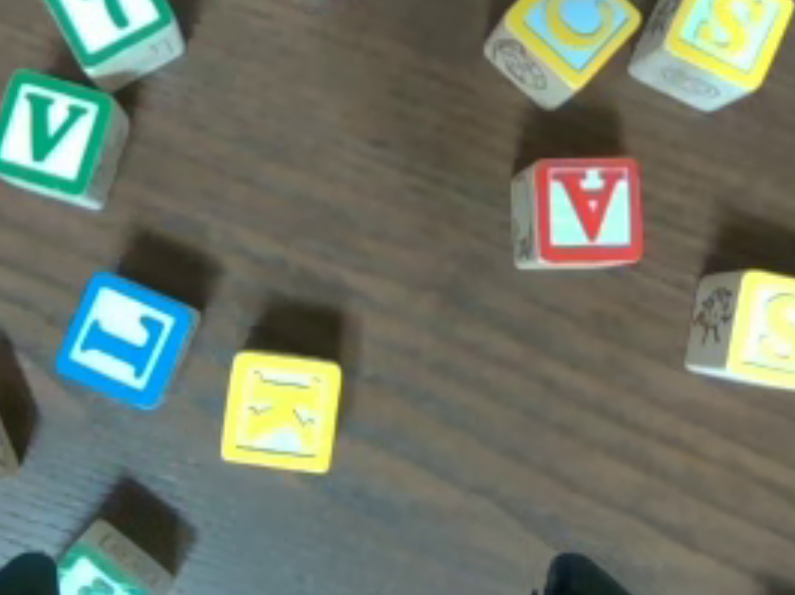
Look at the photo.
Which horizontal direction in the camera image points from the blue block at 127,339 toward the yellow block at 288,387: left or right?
right

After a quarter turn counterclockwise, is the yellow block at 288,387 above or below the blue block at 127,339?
above

